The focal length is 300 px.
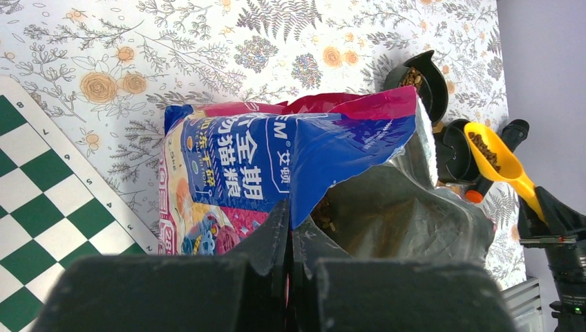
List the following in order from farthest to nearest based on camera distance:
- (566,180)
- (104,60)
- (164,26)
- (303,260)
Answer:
(566,180)
(164,26)
(104,60)
(303,260)

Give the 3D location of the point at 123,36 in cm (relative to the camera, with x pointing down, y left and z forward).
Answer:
(-17.4, 22.5, 38.7)

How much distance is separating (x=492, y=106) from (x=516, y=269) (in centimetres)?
39.9

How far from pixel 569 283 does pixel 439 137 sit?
0.307 m

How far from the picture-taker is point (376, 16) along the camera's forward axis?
0.567m

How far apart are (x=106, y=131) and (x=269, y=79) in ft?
0.791

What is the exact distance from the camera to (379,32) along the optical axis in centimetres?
56.9

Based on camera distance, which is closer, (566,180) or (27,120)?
(27,120)

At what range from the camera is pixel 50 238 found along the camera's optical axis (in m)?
0.343

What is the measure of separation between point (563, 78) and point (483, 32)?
0.198m

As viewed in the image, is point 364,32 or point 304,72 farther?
point 364,32

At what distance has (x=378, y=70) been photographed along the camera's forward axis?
563 millimetres

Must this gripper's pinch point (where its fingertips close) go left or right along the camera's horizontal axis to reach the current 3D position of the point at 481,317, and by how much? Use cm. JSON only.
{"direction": "right", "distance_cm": 2.1}

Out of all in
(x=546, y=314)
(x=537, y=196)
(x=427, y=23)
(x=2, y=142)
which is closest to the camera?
(x=2, y=142)

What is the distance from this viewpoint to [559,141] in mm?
670

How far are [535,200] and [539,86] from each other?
36.6cm

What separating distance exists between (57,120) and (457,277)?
0.446 metres

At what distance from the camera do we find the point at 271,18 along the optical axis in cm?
47.6

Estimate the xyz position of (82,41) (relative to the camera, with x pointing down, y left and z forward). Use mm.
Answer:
(-160, 265, 367)

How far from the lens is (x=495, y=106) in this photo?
70.8 centimetres

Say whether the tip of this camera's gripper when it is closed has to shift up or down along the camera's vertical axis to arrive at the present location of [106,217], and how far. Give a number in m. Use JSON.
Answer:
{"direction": "down", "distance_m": 0.042}

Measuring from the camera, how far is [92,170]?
36.3 centimetres

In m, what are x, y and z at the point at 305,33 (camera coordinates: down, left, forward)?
(-0.229, -0.018, 0.501)

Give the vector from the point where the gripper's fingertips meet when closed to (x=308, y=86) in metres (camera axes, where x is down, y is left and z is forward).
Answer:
(-0.157, -0.026, 0.350)

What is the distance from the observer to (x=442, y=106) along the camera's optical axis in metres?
0.563

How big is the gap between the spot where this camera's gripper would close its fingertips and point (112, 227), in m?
0.320
